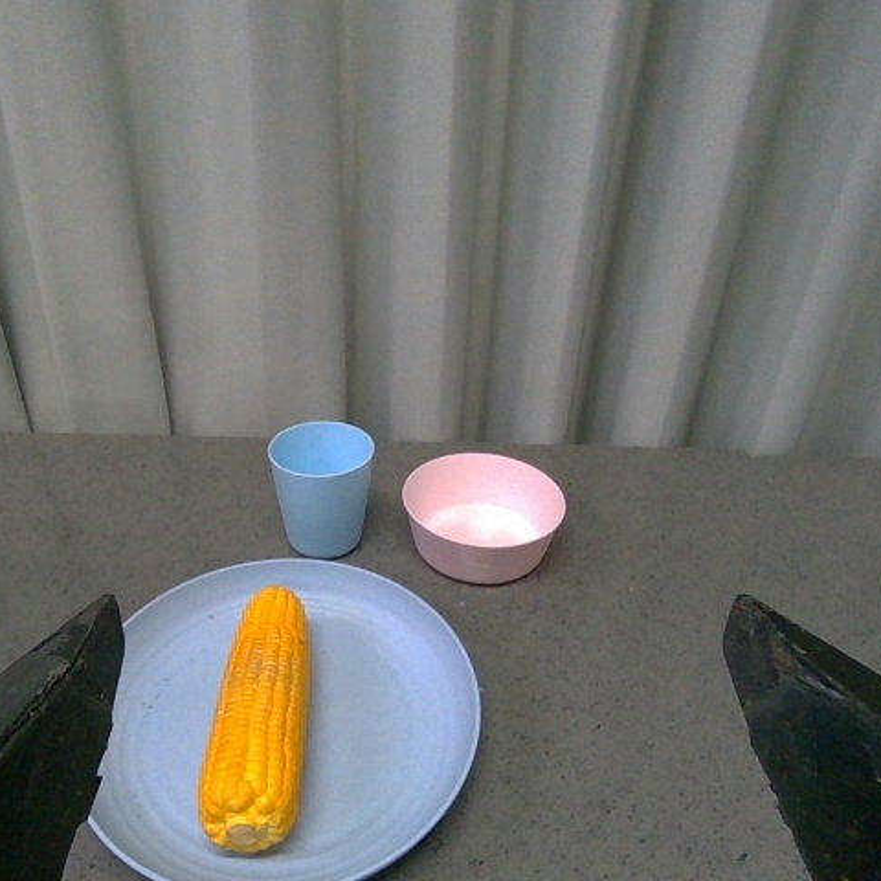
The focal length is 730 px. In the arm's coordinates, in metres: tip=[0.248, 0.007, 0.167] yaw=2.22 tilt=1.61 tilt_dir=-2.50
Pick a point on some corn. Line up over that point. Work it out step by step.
Corn: at (248, 784)
Where the gripper would land: below the image
Error right in the image ≈ -0.062 m
Error up in the image ≈ 0.147 m
Image right, in the arm's axes = (cos(yaw), sin(yaw)) = (cos(2.22), sin(2.22)) = (-0.605, 0.797)
Image up, in the arm's axes = (-sin(yaw), cos(yaw)) = (-0.797, -0.605)
Move = error right × image right + error up × image up = -0.062 × (-0.605, 0.797) + 0.147 × (-0.797, -0.605) = (-0.080, -0.138) m
Goal = tip + move = (0.248, 0.007) + (-0.080, -0.138) = (0.168, -0.131) m
Length of the move = √((-0.080)² + (-0.138)²) = 0.160 m
Lined up before moving (within 0.02 m)? 0.160 ≥ 0.02, so no
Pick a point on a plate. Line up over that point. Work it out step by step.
Plate: at (395, 689)
Where the gripper would land: below the image
Error right in the image ≈ 0.012 m
Error up in the image ≈ 0.244 m
Image right, in the arm's axes = (cos(yaw), sin(yaw)) = (cos(2.22), sin(2.22)) = (-0.605, 0.797)
Image up, in the arm's axes = (-sin(yaw), cos(yaw)) = (-0.797, -0.605)
Move = error right × image right + error up × image up = 0.012 × (-0.605, 0.797) + 0.244 × (-0.797, -0.605) = (-0.202, -0.138) m
Goal = tip + move = (0.248, 0.007) + (-0.202, -0.138) = (0.046, -0.131) m
Length of the move = √((-0.202)² + (-0.138)²) = 0.245 m
Lined up before moving (within 0.02 m)? 0.245 ≥ 0.02, so no
